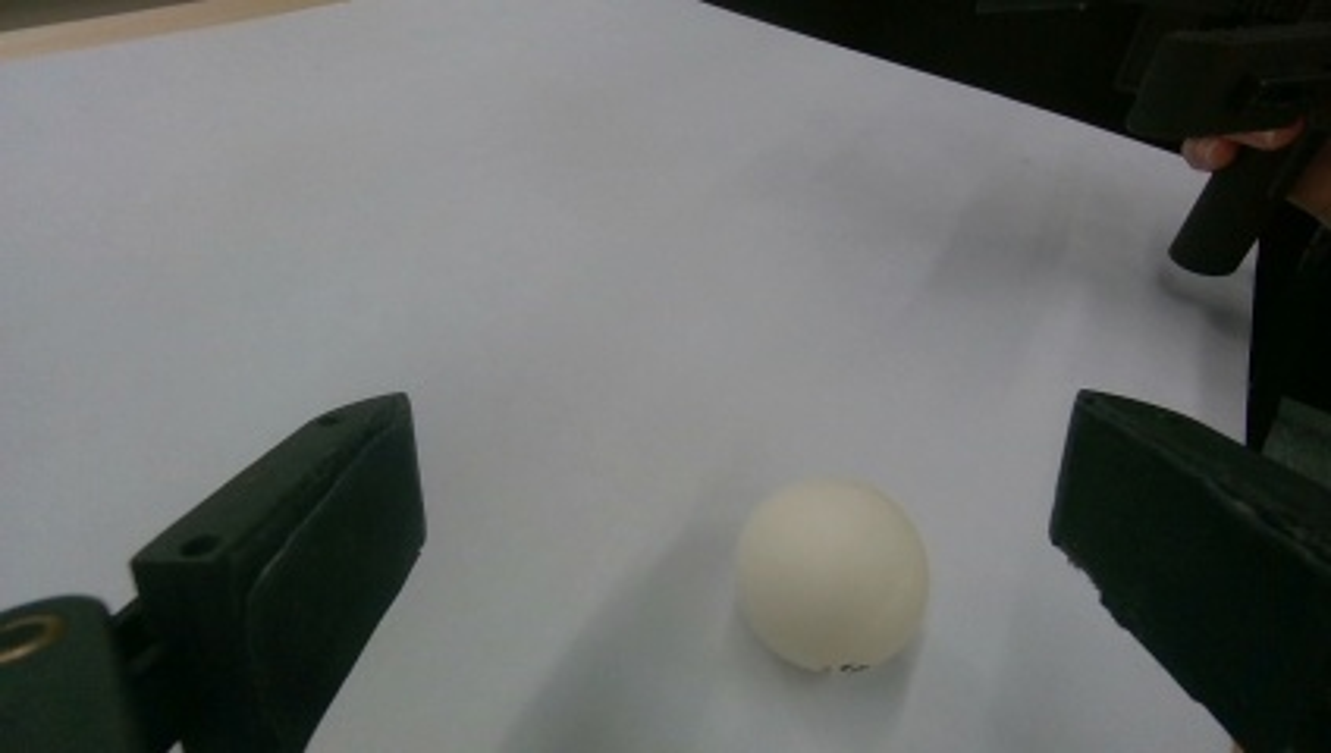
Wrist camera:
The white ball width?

38 mm.

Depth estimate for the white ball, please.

131 mm.

